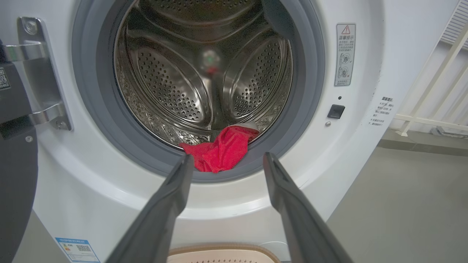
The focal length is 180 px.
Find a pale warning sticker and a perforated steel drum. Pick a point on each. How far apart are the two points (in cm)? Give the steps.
Pale warning sticker: at (344, 54), depth ≈ 23.1 cm
Perforated steel drum: at (171, 84), depth ≈ 57.3 cm
Offset in the image plane ≈ 35.2 cm
Depth offset = 57.3 − 23.1 = 34.2 cm
Total distance = √(offset in the image plane² + depth offset²) = √(35.2² + 34.2²) = 49.1 cm
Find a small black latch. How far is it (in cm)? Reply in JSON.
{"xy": [336, 111], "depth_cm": 27.3}
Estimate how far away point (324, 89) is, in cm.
25.6
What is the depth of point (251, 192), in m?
0.346
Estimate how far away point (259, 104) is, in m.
0.631
